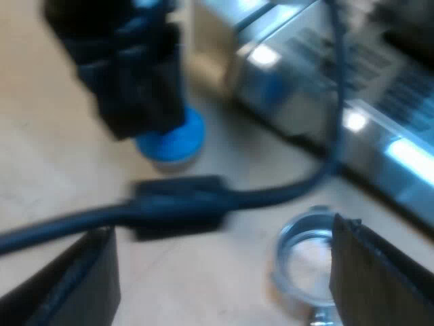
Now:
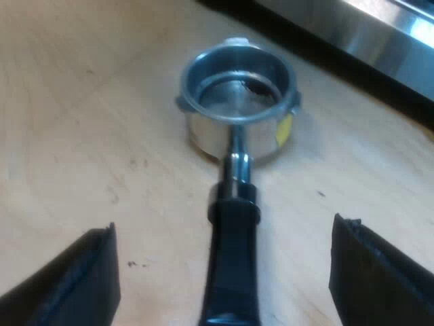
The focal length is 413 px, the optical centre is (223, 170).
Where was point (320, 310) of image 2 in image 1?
out of view
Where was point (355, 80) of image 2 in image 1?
[421, 227]
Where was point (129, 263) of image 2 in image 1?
out of view
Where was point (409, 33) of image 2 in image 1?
out of view
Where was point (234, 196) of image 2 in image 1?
out of view
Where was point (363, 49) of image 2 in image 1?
out of view
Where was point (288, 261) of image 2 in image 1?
out of view
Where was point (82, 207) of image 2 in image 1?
out of view
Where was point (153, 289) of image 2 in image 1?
out of view
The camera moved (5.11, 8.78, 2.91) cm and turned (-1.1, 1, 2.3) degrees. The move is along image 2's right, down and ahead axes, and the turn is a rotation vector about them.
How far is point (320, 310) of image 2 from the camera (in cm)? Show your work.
Same point in image 1: out of view, so can't triangulate
Depth by eye ≈ 19.4 cm
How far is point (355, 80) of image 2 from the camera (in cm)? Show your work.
Same point in image 1: (421, 227)
Lens distortion: small
Without the rotation = (421, 227) rotated by (1.1, -1, -2.3) degrees = (414, 211)
Parallax in y = 211 - 80 = 131 px
Pixels from centre = 211 - 170 = 41 px
Depth = (focal length × move down - pixels from centre × move ahead) / parallax = (413 × 8.78 - 41 × 2.91) / 131 = (3626.14 - 119.31) / 131 = 3506.83 / 131 = 26.8 cm
